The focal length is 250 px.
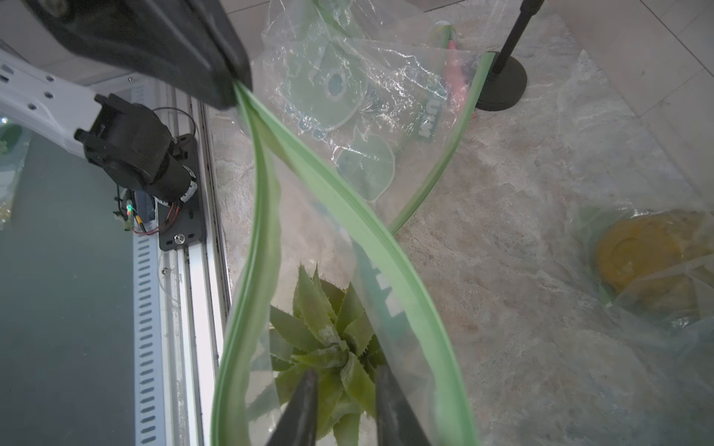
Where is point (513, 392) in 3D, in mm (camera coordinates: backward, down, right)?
(-317, 184, 212)

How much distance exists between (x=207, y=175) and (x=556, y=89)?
644 millimetres

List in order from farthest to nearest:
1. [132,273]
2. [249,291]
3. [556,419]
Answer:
[132,273] → [556,419] → [249,291]

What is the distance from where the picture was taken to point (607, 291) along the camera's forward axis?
0.305 meters

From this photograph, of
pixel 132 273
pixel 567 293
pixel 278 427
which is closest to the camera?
pixel 278 427

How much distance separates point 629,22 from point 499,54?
20.5 centimetres

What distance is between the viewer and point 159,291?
0.385 metres

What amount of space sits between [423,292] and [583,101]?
0.587 meters

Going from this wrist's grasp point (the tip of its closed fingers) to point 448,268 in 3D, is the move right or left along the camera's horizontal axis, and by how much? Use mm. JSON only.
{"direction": "right", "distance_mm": 150}

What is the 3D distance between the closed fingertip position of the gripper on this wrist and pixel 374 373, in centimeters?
1.6

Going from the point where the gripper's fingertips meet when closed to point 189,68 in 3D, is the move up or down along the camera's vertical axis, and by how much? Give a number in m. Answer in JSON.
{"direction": "up", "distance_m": 0.095}

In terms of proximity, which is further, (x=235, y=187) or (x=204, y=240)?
(x=235, y=187)

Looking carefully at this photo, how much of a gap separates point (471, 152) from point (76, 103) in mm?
529

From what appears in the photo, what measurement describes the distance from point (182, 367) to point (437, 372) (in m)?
0.399

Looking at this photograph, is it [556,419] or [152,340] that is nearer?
[556,419]

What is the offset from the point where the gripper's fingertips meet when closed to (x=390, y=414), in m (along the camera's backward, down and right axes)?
(0.027, -0.005, 0.011)

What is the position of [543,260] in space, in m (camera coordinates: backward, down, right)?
(-0.363, 0.033, 0.287)

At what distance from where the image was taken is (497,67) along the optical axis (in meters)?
0.434

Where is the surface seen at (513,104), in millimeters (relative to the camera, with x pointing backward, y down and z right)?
(-441, -218, 296)

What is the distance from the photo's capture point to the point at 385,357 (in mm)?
96

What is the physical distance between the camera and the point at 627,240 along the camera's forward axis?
0.287 m

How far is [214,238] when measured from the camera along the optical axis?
0.409m

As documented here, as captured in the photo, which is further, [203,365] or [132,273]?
[132,273]

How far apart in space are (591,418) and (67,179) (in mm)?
879

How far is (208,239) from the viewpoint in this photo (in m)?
0.406

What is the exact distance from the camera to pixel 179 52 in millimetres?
69

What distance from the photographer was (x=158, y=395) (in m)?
0.342
